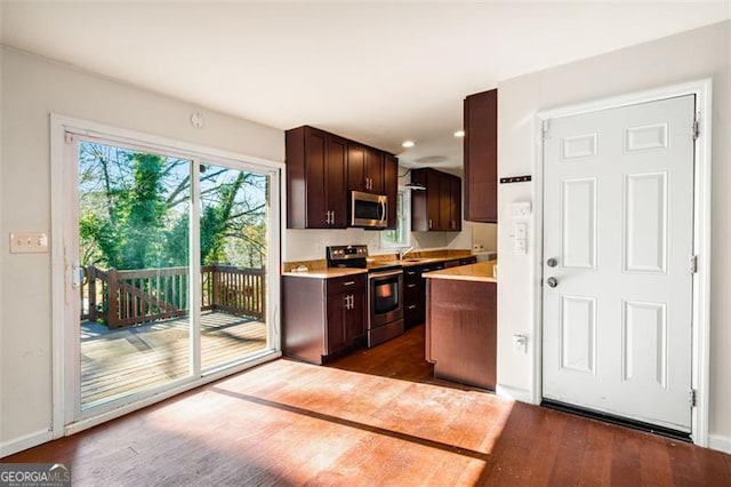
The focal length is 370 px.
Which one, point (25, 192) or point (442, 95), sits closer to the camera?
point (25, 192)

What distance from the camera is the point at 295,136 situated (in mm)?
3977

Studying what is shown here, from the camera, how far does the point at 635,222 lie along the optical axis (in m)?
2.34

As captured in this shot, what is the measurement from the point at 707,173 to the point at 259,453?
3.07 meters

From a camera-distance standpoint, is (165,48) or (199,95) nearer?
(165,48)

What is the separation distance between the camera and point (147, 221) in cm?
297

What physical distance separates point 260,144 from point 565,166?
283 centimetres

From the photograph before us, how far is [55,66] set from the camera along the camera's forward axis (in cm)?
239

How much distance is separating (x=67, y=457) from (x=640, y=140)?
13.1 ft

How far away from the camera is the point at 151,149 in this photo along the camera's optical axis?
9.61ft

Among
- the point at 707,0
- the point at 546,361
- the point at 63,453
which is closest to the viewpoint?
the point at 707,0

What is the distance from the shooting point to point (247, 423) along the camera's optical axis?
8.27ft

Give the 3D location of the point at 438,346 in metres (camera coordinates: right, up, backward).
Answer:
(0.65, -0.92, -3.26)

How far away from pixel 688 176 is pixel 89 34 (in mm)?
3588

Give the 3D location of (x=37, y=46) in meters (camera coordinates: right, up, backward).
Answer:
(-1.97, 1.18, -2.20)

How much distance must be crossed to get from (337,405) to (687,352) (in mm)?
2286

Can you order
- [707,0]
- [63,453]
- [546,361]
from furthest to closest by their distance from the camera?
[546,361] → [63,453] → [707,0]

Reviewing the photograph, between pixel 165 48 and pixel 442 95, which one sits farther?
pixel 442 95

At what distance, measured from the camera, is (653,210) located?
228cm

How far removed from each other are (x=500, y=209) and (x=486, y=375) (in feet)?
4.45

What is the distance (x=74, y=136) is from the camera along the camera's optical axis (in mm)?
2510

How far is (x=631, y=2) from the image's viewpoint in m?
1.88

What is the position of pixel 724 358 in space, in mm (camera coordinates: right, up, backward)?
(2060, -658, -2102)
